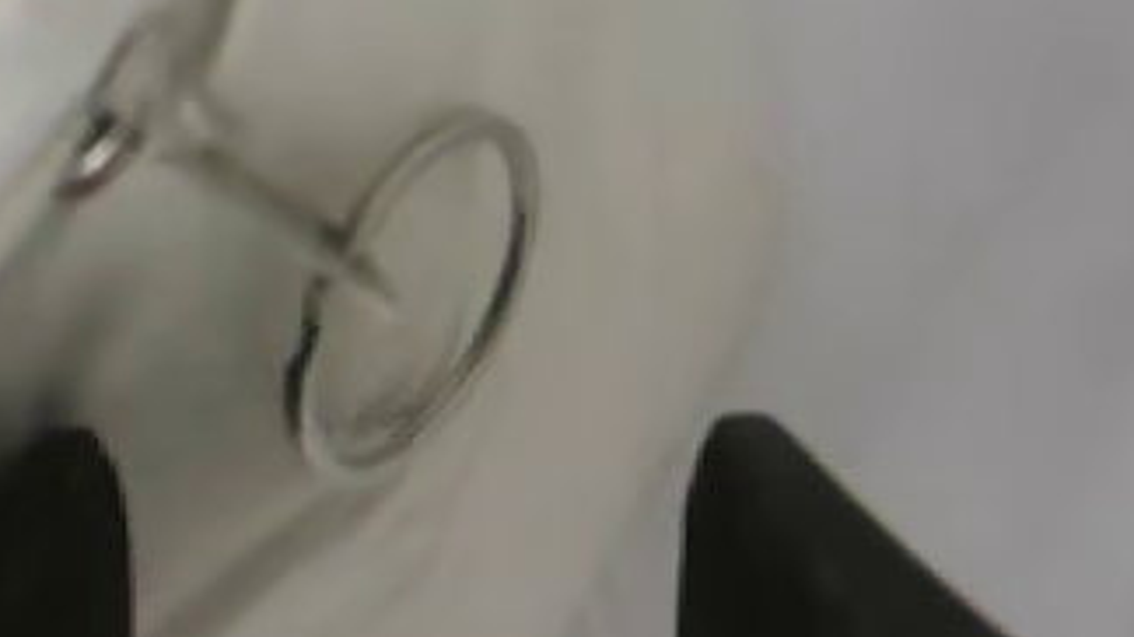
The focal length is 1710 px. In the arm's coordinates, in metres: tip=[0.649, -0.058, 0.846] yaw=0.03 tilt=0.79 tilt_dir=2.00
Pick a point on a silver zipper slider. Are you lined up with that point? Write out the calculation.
Silver zipper slider: at (106, 155)
Spot straight below the gripper: (673, 625)
Gap right in the image ≈ -0.007 m
Gap up in the image ≈ 0.022 m
Image right, in the arm's axes = (cos(yaw), sin(yaw)) = (cos(0.03), sin(0.03)) = (1.000, 0.030)
Image up, in the arm's axes = (-sin(yaw), cos(yaw)) = (-0.030, 1.000)
Move = gap right * image right + gap up * image up = -0.007 * (1.000, 0.030) + 0.022 * (-0.030, 1.000) = (-0.008, 0.022) m
New position = tip + move = (0.649, -0.058) + (-0.008, 0.022) = (0.641, -0.036) m
Distance to move = sqrt((-0.008)^2 + 0.022^2) = 0.023 m
Lined up (within 0.02 m)? 0.023 >= 0.02, so no
